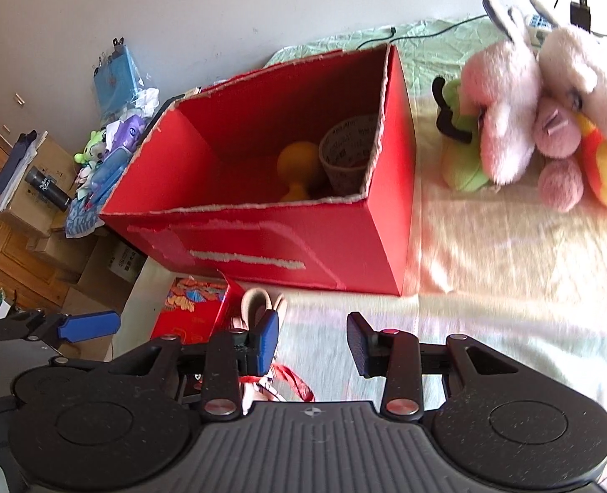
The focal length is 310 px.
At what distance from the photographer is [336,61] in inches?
10.34

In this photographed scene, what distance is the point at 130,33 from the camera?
650mm

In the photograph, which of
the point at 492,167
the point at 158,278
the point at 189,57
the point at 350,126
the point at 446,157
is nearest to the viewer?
the point at 492,167

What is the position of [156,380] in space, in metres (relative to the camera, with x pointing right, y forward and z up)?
(-0.035, 0.063, -0.032)

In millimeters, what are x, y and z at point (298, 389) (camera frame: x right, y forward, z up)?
(-5, 235, -118)

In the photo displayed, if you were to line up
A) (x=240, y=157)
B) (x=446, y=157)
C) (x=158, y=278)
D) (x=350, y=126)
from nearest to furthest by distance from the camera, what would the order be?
(x=446, y=157) → (x=350, y=126) → (x=158, y=278) → (x=240, y=157)

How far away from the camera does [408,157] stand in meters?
0.267

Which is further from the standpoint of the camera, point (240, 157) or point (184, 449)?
point (240, 157)

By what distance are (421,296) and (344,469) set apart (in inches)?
8.53

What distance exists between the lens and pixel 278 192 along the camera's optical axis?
373mm

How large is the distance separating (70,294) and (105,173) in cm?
192.5

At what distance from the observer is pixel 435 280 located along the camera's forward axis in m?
0.244

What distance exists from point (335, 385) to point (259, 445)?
0.205 metres

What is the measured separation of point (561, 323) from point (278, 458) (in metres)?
0.245

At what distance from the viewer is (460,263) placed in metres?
0.241

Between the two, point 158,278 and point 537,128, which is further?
point 158,278

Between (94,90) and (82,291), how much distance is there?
872mm

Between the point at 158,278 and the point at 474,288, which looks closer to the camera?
the point at 474,288

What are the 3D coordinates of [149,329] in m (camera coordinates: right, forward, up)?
(-0.195, 0.346, -0.105)

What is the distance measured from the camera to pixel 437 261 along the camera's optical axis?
25.1 centimetres

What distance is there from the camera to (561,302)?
0.182 metres

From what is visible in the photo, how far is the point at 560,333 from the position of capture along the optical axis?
6.72 inches

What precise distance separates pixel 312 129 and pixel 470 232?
0.711ft
